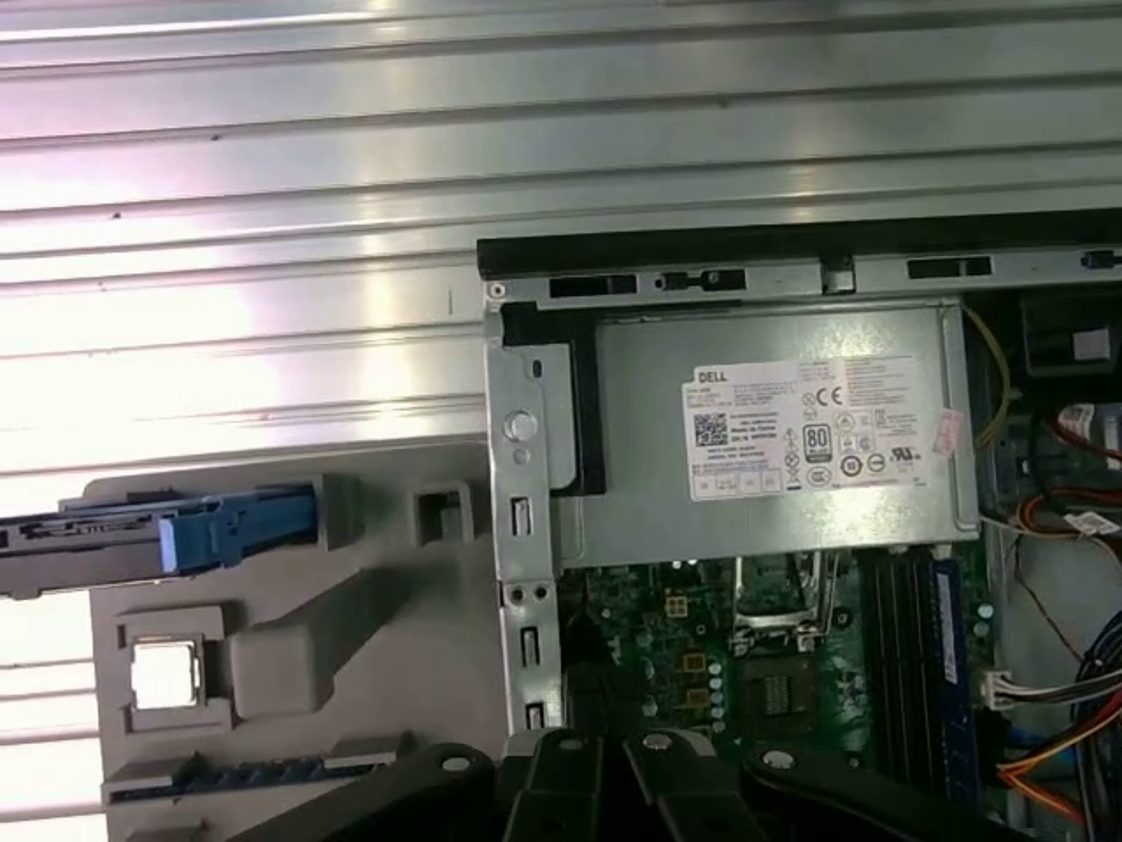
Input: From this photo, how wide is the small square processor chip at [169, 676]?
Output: 35 millimeters
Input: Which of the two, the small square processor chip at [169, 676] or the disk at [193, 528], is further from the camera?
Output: The small square processor chip
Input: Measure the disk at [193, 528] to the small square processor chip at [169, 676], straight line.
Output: 182 millimeters
